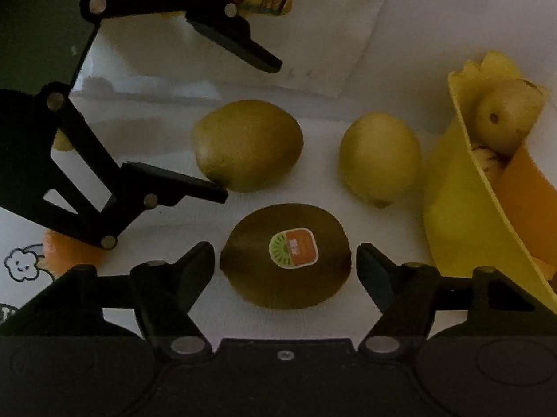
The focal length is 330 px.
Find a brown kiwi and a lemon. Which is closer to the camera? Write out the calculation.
Brown kiwi: pixel (268, 283), depth ≈ 13.1 cm
Lemon: pixel (379, 151), depth ≈ 19.4 cm
Compare the depths: 13.1 < 19.4
Closer to the camera: brown kiwi
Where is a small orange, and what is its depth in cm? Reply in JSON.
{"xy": [64, 251], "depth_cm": 13.5}
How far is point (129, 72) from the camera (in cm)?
19.7
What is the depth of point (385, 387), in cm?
4.4
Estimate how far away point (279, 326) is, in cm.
16.4
